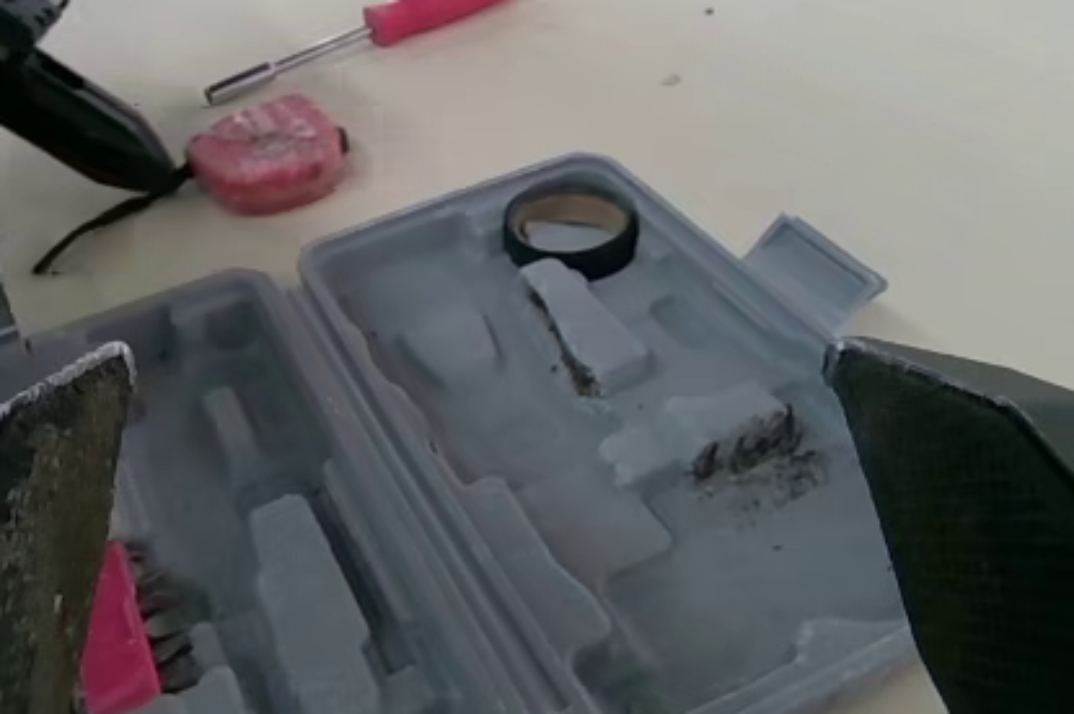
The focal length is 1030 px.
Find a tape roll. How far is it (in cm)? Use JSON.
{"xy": [570, 203], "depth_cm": 34.6}
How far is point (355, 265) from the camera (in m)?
0.339
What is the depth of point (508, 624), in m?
0.224
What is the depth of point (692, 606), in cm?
23.2
